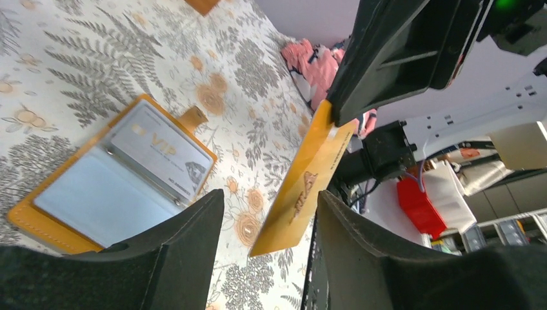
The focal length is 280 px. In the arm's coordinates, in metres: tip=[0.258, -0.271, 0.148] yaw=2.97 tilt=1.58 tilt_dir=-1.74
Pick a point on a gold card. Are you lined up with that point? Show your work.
Gold card: pixel (324, 145)
Going straight down, the gripper lands at: (270, 192)
Gap right in the image ~ 0.006 m
Gap up in the image ~ 0.017 m
Image right, in the arm's axes = (cos(yaw), sin(yaw)) = (cos(2.97), sin(2.97)) = (-0.985, 0.171)
Image up, in the arm's axes = (-sin(yaw), cos(yaw)) = (-0.171, -0.985)
Move = gap right * image right + gap up * image up = 0.006 * (-0.985, 0.171) + 0.017 * (-0.171, -0.985) = (-0.009, -0.016) m
Goal = tip + move = (0.258, -0.271) + (-0.009, -0.016) = (0.249, -0.287) m
Length of the move = sqrt((-0.009)**2 + (-0.016)**2) = 0.018 m
Lined up (within 0.02 m)? 0.018 < 0.02, so yes
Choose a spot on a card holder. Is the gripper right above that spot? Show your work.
Card holder: pixel (113, 193)
Going straight down, the gripper lands at: (270, 192)
Gap right in the image ~ -0.044 m
Gap up in the image ~ 0.038 m
Image right, in the arm's axes = (cos(yaw), sin(yaw)) = (cos(2.97), sin(2.97)) = (-0.985, 0.171)
Image up, in the arm's axes = (-sin(yaw), cos(yaw)) = (-0.171, -0.985)
Move = gap right * image right + gap up * image up = -0.044 * (-0.985, 0.171) + 0.038 * (-0.171, -0.985) = (0.037, -0.045) m
Goal = tip + move = (0.258, -0.271) + (0.037, -0.045) = (0.295, -0.316) m
Length of the move = sqrt(0.037**2 + (-0.045)**2) = 0.058 m
Lined up (within 0.02 m)? 0.058 >= 0.02, so no
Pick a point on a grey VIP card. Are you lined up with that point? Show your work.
Grey VIP card: pixel (149, 138)
Going straight down, the gripper lands at: (270, 192)
Gap right in the image ~ -0.037 m
Gap up in the image ~ 0.095 m
Image right, in the arm's axes = (cos(yaw), sin(yaw)) = (cos(2.97), sin(2.97)) = (-0.985, 0.171)
Image up, in the arm's axes = (-sin(yaw), cos(yaw)) = (-0.171, -0.985)
Move = gap right * image right + gap up * image up = -0.037 * (-0.985, 0.171) + 0.095 * (-0.171, -0.985) = (0.020, -0.100) m
Goal = tip + move = (0.258, -0.271) + (0.020, -0.100) = (0.278, -0.371) m
Length of the move = sqrt(0.020**2 + (-0.100)**2) = 0.102 m
Lined up (within 0.02 m)? 0.102 >= 0.02, so no
